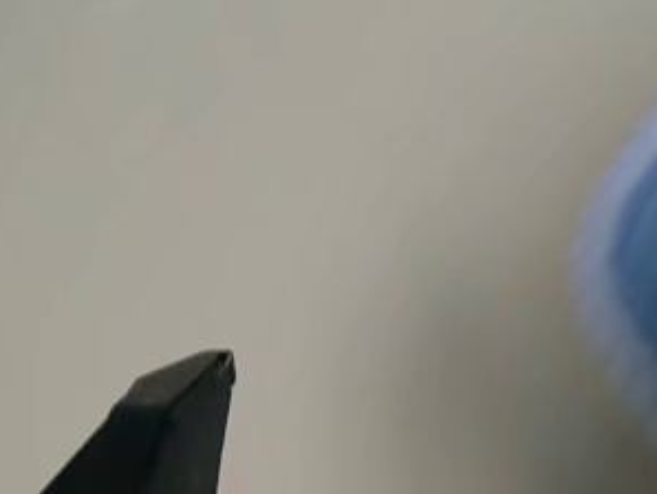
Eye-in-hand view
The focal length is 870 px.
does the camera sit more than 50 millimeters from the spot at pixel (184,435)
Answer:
yes
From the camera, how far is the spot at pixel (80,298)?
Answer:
302 millimeters.
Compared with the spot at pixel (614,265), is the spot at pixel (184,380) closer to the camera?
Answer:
yes
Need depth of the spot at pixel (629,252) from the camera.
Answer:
Approximately 197 millimeters.
